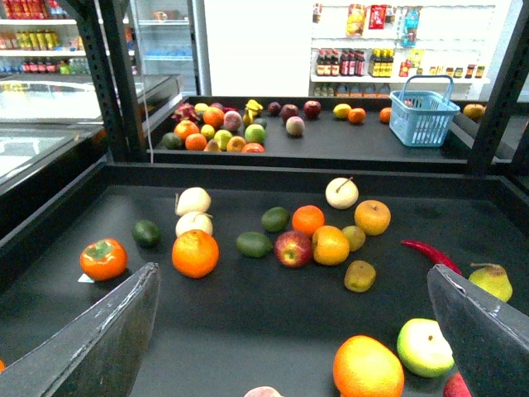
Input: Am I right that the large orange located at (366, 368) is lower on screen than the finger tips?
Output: Yes.
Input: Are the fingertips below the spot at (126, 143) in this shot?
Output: Yes.
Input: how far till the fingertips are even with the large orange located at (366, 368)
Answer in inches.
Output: 7.6 in.
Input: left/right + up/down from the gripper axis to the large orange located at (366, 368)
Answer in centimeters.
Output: 12.8 cm right and 34.1 cm down.
